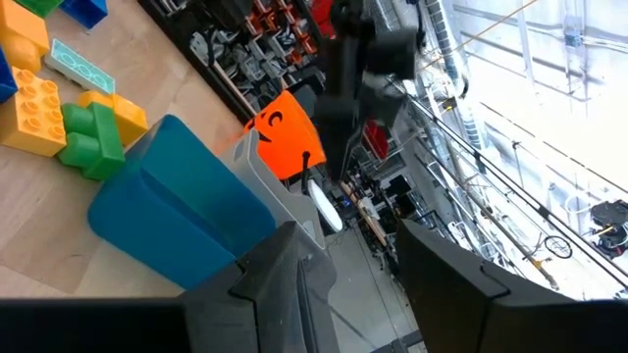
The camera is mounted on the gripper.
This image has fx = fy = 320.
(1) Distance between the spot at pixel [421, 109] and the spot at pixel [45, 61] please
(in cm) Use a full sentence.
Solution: The direct distance between the spot at pixel [421, 109] and the spot at pixel [45, 61] works out to 414.1 centimeters.
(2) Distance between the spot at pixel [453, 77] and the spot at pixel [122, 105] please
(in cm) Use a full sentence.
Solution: The direct distance between the spot at pixel [453, 77] and the spot at pixel [122, 105] works out to 422.4 centimeters.
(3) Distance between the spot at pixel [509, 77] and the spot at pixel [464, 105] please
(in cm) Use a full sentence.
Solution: The direct distance between the spot at pixel [509, 77] and the spot at pixel [464, 105] works out to 59.2 centimeters.
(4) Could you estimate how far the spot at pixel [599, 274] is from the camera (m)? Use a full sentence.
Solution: The spot at pixel [599, 274] lies at roughly 3.202 meters from the camera.
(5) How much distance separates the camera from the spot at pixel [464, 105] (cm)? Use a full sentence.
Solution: The spot at pixel [464, 105] has a depth from the camera of 398.6 centimeters.
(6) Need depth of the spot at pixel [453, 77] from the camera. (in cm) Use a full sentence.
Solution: The depth of the spot at pixel [453, 77] is 390.2 centimeters.
